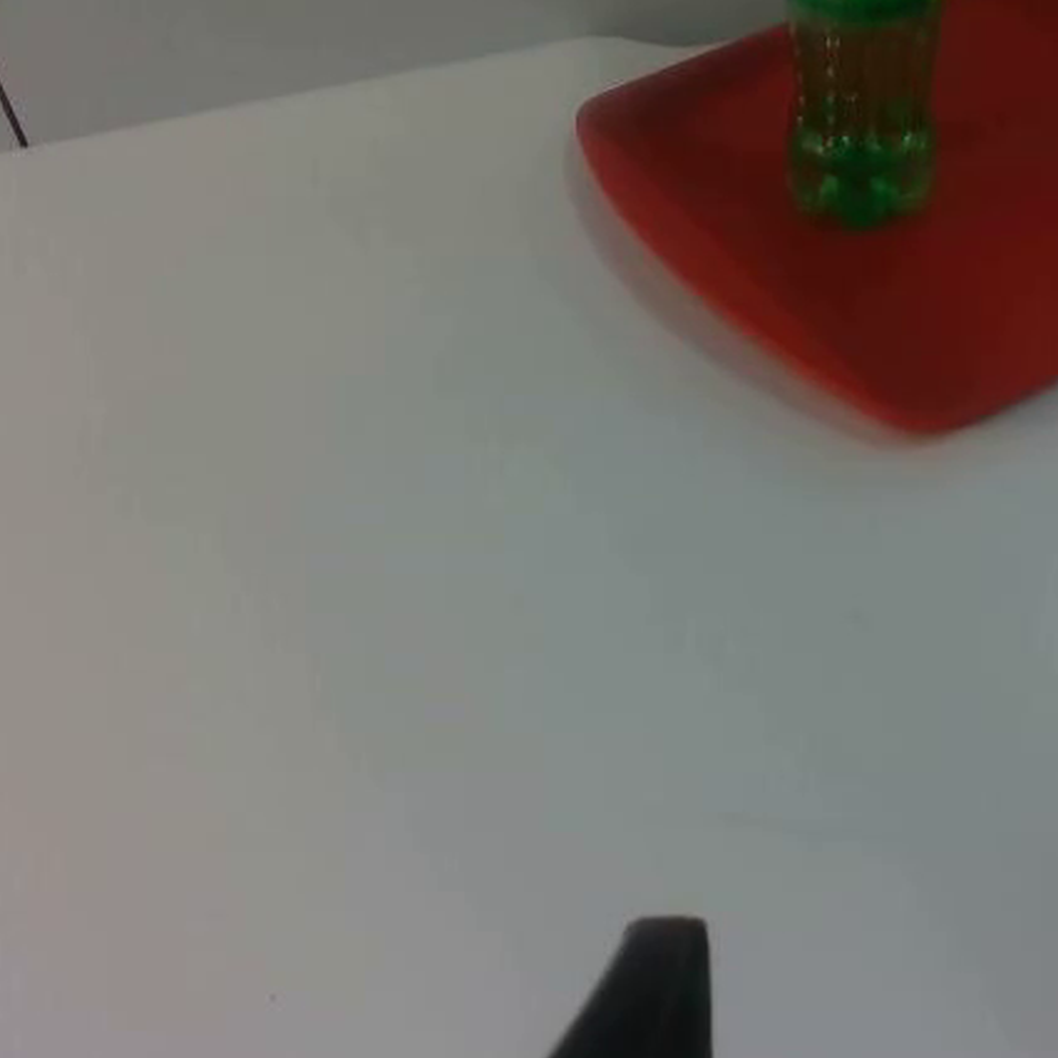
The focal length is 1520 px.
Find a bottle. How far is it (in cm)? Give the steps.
Location: (860, 150)
Edge pixels: (795, 103), (927, 103)
Apparent size = 927 − 795 = 132 px
Physical size ≈ 5.2 cm
Distance = focal length × physical size ÷ apparent size = 1520 × 5.2 ÷ 132 = 59.9 cm
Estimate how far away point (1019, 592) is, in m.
0.517
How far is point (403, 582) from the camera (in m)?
0.523
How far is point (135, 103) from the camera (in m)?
0.691
